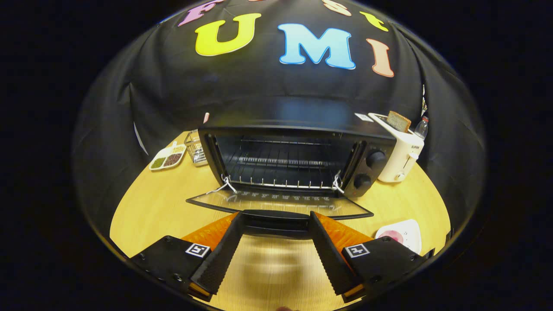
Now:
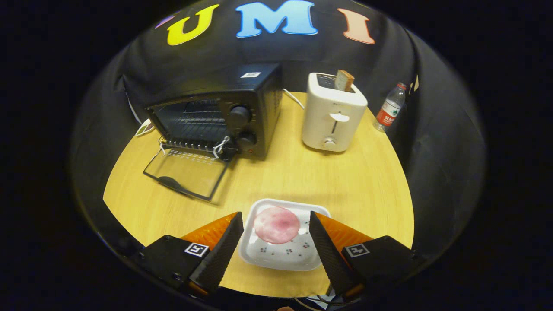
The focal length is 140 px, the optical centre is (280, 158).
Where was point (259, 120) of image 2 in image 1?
[384, 165]
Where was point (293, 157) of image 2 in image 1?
[376, 193]
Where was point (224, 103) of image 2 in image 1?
[369, 146]
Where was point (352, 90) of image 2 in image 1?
[409, 132]
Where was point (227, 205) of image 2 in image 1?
hidden
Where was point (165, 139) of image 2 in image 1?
[222, 185]
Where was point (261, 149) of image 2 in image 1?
[367, 191]
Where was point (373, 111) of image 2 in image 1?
hidden
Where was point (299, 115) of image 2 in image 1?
hidden
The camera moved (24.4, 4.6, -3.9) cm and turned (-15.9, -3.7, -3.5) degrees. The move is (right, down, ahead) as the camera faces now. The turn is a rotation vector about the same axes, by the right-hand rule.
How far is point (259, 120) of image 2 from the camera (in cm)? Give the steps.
Same point in image 1: (384, 165)
Lens distortion: too large to triangulate
Depth by eye ≈ 22.9 cm
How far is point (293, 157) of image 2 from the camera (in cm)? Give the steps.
Same point in image 1: (376, 193)
Lens distortion: too large to triangulate
Depth by eye ≈ 34.0 cm
